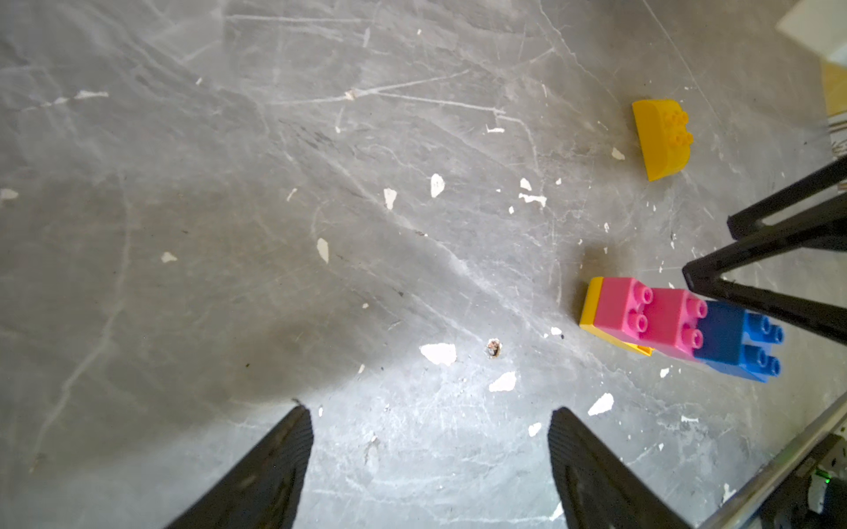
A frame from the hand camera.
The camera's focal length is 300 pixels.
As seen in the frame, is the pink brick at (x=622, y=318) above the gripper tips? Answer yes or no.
Yes.
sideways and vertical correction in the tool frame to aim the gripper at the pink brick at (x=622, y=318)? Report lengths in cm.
11.7 to the right, 2.3 down
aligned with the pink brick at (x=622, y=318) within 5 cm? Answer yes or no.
No.
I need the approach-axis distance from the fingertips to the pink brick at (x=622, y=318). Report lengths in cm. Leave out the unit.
7.9
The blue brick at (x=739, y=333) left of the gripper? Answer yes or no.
No.
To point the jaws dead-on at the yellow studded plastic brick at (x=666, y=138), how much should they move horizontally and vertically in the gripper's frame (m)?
0.190 to the right, 0.060 up
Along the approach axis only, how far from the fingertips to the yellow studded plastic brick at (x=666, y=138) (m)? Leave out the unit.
0.185
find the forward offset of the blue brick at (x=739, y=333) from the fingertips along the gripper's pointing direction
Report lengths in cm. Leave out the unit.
5.4
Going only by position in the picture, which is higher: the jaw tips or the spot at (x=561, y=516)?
The jaw tips.
